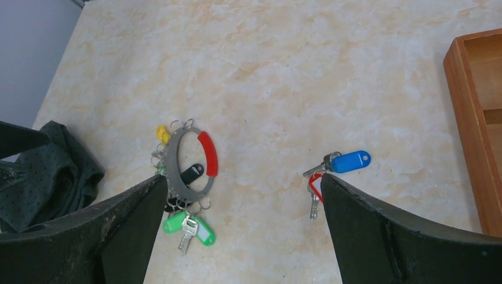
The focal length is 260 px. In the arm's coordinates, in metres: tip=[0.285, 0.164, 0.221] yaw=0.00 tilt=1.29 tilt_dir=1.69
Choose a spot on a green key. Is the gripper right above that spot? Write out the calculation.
Green key: pixel (173, 224)
Where the gripper would land: (307, 218)
Gap right in the picture: about -0.200 m
Gap up in the picture: about -0.002 m
Picture right, in the arm's axes = (cos(yaw), sin(yaw)) = (cos(0.00), sin(0.00)) = (1.000, 0.000)
Picture up, in the arm's axes = (-sin(yaw), cos(yaw)) = (0.000, 1.000)
Move = gap right * picture right + gap up * picture up = -0.200 * (1.000, 0.000) + (-0.002) * (0.000, 1.000) = (-0.200, -0.002) m
Target = tip + move = (0.285, 0.164) + (-0.200, -0.002) = (0.085, 0.162) m
Distance to move = sqrt((-0.200)^2 + (-0.002)^2) = 0.200 m
Lined up (within 0.02 m)? 0.200 >= 0.02, so no
